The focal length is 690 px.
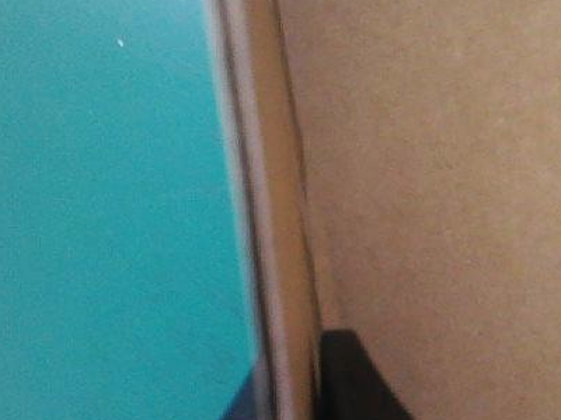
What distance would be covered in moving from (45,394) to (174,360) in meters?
0.120

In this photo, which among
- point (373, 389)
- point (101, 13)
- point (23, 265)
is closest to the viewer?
point (373, 389)

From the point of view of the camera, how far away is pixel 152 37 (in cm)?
33.6

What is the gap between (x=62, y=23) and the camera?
1.195 ft

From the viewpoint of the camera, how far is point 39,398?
458 mm

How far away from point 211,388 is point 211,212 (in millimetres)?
100

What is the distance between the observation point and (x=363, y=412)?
0.292 feet

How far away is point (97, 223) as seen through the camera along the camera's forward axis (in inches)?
15.34

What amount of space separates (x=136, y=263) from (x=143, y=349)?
2.03 inches

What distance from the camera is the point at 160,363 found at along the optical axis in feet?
1.285

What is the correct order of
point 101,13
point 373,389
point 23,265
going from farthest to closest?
point 23,265, point 101,13, point 373,389

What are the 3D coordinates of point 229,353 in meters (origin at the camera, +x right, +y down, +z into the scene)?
(-0.026, 0.075, 0.363)

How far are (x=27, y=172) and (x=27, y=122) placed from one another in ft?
0.099

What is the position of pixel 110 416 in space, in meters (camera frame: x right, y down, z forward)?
(-0.102, 0.125, 0.426)

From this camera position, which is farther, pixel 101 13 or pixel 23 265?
pixel 23 265

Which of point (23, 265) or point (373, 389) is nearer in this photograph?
point (373, 389)

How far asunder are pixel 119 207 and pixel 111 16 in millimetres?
100

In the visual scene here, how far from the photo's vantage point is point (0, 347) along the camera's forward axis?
467mm

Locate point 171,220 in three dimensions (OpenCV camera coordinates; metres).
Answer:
(-0.056, 0.005, 0.360)

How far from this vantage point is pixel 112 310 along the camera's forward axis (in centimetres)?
40.1

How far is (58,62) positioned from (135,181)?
76mm

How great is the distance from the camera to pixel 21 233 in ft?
1.397
